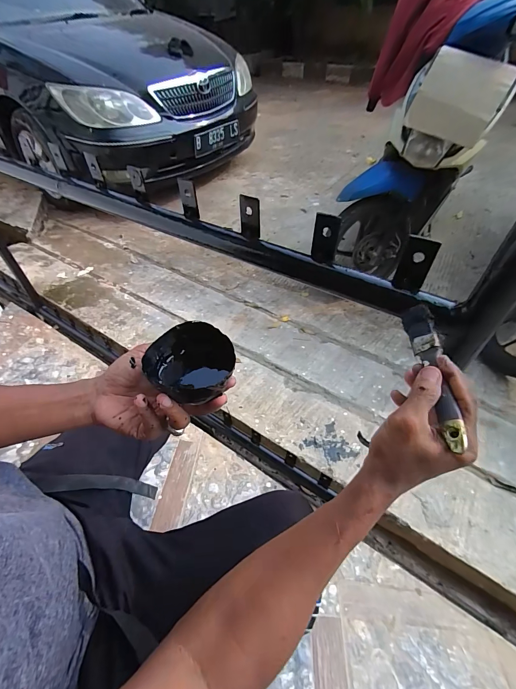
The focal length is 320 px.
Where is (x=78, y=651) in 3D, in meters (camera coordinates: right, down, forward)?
(-0.196, 0.336, 0.320)

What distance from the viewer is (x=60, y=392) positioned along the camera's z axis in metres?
0.348

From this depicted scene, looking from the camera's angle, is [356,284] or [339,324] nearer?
[356,284]

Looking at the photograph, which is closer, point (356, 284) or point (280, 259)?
point (356, 284)

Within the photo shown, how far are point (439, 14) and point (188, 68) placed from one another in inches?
58.55

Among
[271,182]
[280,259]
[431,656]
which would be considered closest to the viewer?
[280,259]

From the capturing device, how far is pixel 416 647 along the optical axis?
63.7cm

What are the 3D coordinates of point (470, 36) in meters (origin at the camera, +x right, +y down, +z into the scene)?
(0.697, -1.007, 1.147)

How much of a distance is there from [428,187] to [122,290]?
1440mm

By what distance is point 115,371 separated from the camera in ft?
1.122

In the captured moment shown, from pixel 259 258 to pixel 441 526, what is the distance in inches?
34.25

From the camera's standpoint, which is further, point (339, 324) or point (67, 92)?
point (67, 92)

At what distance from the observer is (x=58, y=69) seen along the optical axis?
1.884 m

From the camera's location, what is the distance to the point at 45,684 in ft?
0.856

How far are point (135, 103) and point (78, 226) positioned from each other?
82.3 centimetres

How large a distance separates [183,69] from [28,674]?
9.015 ft

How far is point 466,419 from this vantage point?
27.5cm

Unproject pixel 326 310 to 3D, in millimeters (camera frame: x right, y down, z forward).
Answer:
(332, -158, 1591)

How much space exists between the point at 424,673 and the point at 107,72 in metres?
2.814

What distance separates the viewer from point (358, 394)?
1.189 meters

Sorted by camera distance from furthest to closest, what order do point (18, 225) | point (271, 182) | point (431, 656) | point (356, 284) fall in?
1. point (271, 182)
2. point (18, 225)
3. point (431, 656)
4. point (356, 284)

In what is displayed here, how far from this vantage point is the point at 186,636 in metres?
0.255

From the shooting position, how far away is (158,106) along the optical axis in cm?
199.3
